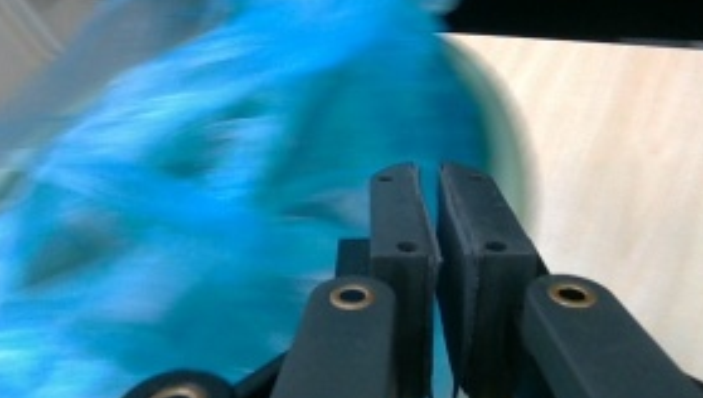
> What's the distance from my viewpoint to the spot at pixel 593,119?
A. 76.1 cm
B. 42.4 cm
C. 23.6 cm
B
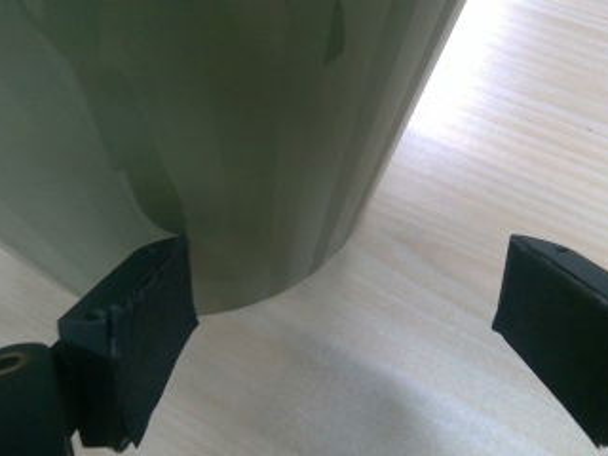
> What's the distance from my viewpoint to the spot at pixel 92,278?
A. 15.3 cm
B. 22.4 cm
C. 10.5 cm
C
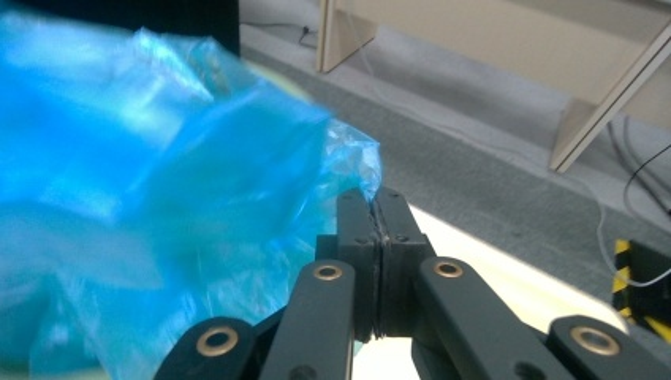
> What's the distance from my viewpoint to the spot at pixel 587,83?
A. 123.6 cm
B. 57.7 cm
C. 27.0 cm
A
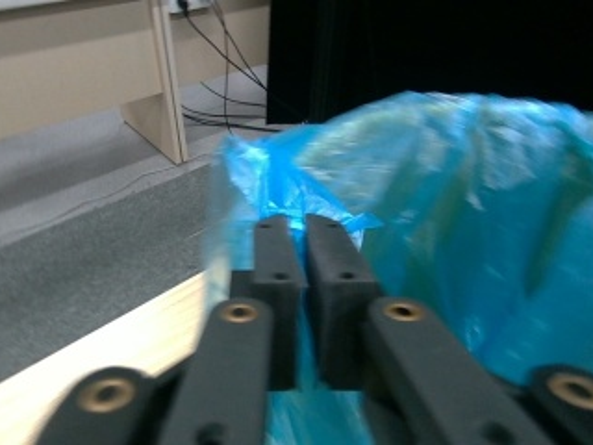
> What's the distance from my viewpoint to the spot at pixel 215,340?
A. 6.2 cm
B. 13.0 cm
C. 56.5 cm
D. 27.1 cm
A
